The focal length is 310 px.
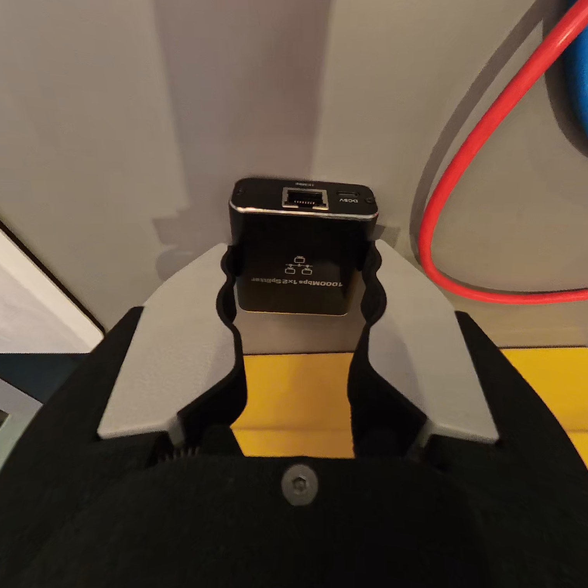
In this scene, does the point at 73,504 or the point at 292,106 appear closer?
the point at 73,504

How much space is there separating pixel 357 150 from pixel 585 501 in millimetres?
105

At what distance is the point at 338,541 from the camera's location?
0.047m

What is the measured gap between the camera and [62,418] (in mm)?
66

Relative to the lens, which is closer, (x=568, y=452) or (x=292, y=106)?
(x=568, y=452)

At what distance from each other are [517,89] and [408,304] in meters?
0.065

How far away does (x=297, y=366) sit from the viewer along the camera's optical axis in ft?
0.697

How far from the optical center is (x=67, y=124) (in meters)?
0.108

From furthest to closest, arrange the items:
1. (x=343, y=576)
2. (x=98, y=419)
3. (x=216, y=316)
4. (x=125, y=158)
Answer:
(x=125, y=158) > (x=216, y=316) > (x=98, y=419) > (x=343, y=576)

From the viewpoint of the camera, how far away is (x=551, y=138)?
99 millimetres

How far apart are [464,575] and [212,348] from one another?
0.060 metres

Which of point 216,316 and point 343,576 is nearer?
point 343,576

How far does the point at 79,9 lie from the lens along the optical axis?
0.082 metres

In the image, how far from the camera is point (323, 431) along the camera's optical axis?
0.587ft

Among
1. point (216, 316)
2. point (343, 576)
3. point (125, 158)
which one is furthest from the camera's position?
point (125, 158)

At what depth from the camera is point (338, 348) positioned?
0.702 feet

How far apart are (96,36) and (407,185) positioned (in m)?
0.112

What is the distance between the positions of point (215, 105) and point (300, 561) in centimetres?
11.6

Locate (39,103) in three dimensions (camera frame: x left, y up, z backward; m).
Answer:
(0.086, 0.066, -0.103)

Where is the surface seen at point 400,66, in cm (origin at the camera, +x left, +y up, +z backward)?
(-3.2, 6.9, -8.6)

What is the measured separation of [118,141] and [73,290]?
0.355 feet

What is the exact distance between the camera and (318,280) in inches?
5.04

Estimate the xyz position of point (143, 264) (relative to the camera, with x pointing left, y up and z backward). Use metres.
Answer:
(0.077, 0.017, -0.162)
